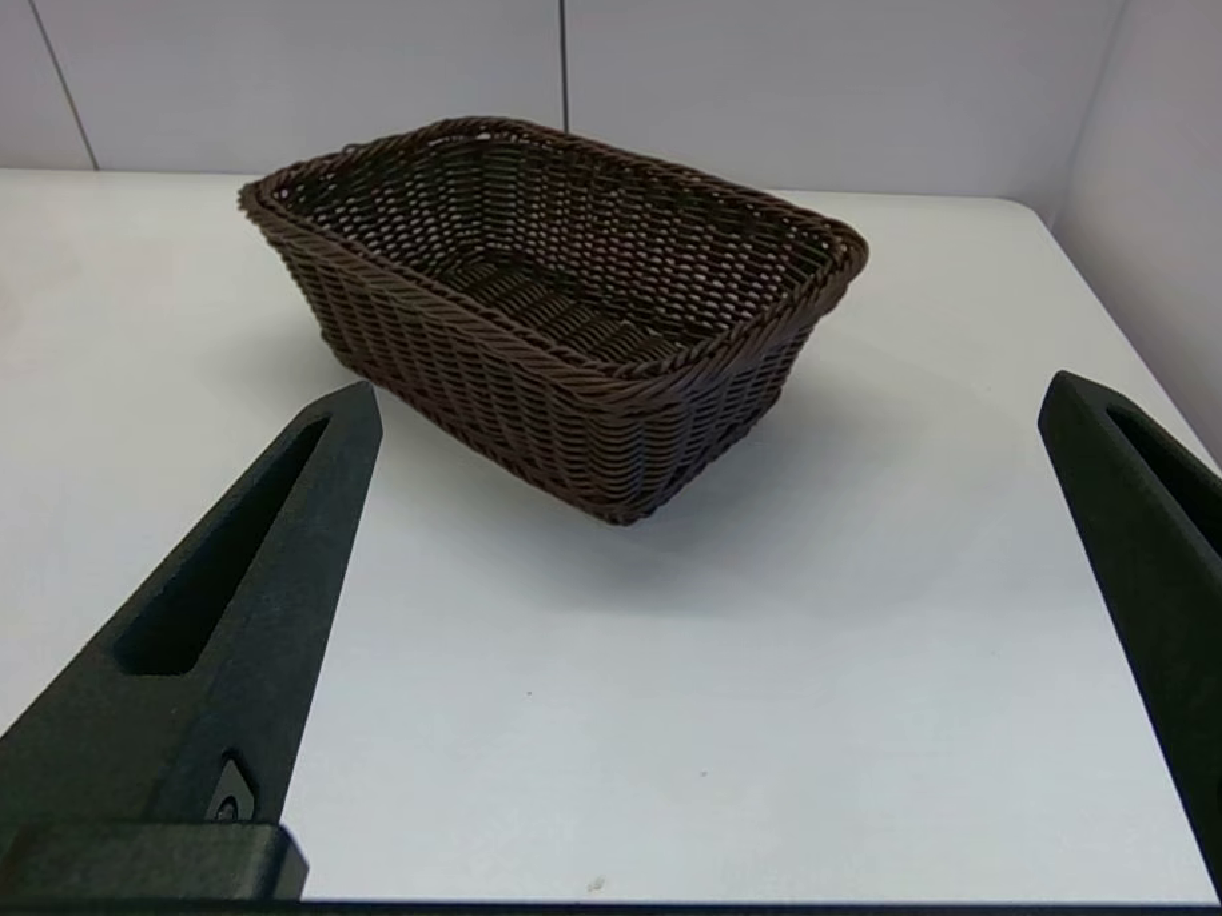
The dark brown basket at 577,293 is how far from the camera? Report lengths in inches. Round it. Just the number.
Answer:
21
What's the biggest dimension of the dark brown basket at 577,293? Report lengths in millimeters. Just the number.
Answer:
286
